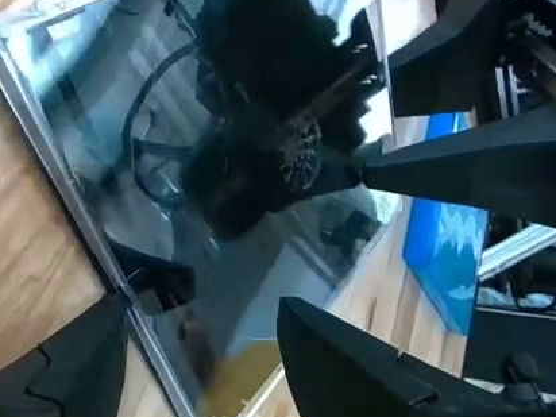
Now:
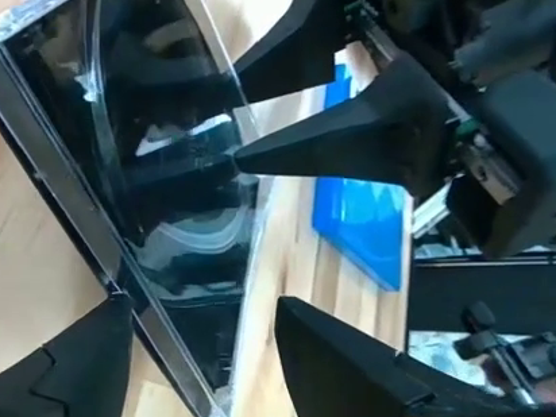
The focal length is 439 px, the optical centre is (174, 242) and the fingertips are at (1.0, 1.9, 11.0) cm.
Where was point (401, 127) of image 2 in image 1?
out of view
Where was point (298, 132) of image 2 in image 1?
[457, 140]
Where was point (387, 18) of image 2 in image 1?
out of view
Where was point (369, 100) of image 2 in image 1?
out of view
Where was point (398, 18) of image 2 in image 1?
out of view
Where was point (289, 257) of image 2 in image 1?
[378, 290]
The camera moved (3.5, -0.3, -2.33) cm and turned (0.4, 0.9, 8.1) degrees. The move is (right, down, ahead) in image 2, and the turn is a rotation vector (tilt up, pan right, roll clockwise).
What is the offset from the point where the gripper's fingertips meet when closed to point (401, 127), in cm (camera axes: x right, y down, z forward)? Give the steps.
Same point in image 1: out of view, so can't triangulate
Estimated depth ~ 14.7 cm
Right of the camera = (x - centre x) * depth / focal length = (401 - 174) * 14.7 / 439 = 7.6 cm
Down from the camera = (y - centre y) * depth / focal length = (127 - 242) * 14.7 / 439 = -3.9 cm
Offset = (right, down, depth) - fingertips = (7.6, -3.9, 14.7) - (1.0, 1.9, 11.0) = (6.6, -5.8, 3.7) cm
Between the fingers? no
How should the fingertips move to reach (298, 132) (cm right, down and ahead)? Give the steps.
Same point in image 1: (457, 140)
Lens distortion: small
With the camera's turn undone = (457, 140) rotated by (-0.4, -0.9, -8.1) degrees = (430, 106)
Parallax in x = 430 - 298 = 132 px
Pixels from centre = 430 - 174 = 256 px
Depth = (focal length * move right - pixels from centre * move ahead) / parallax = (439 * 3.5 - 256 * (-2.33)) / 132 = (1536.5 - (-596.48)) / 132 = 2132.98 / 132 = 16.2 cm
Right of the camera = (x - centre x) * depth / focal length = (298 - 174) * 16.2 / 439 = 4.6 cm
Down from the camera = (y - centre y) * depth / focal length = (132 - 242) * 16.2 / 439 = -4.1 cm
Offset = (right, down, depth) - fingertips = (4.6, -4.1, 16.2) - (1.0, 1.9, 11.0) = (3.6, -6.0, 5.2) cm
Between the fingers? no
